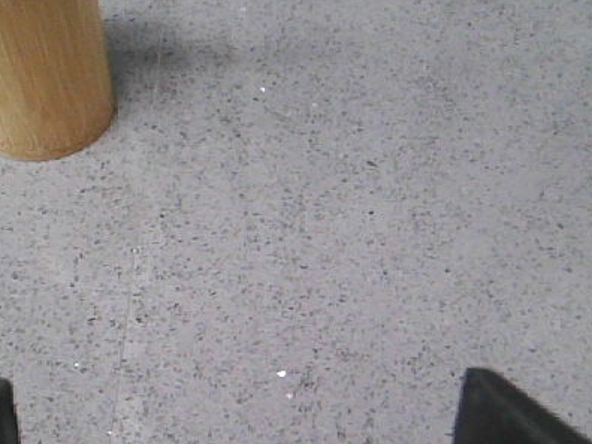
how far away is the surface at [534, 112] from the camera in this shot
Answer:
43.7 centimeters
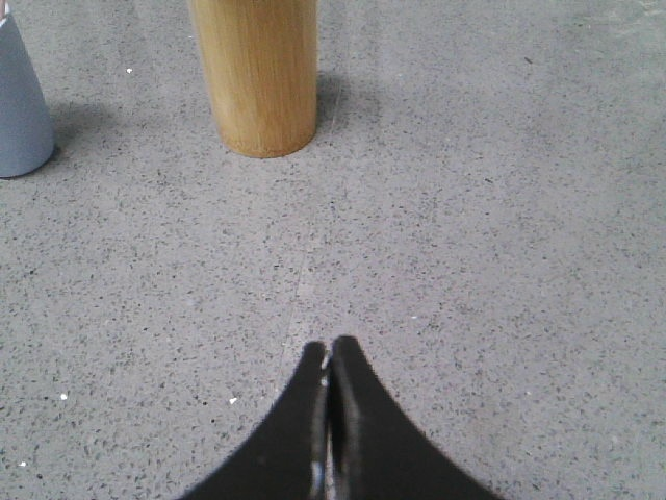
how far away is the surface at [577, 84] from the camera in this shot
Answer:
46.0 centimeters
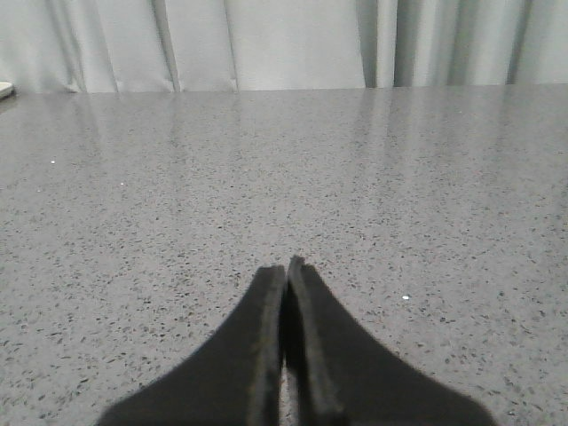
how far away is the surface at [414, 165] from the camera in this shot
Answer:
38.8 centimeters
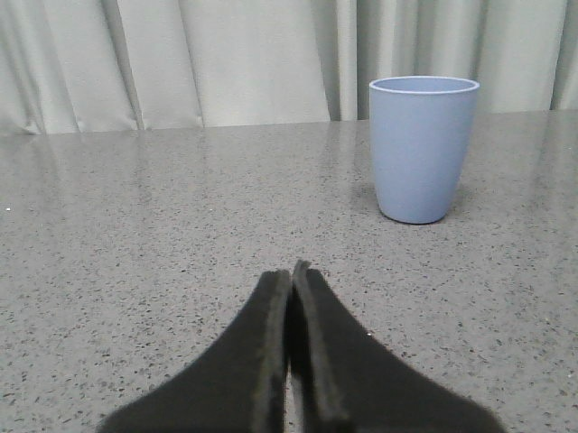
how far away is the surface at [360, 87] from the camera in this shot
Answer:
68.7 centimeters
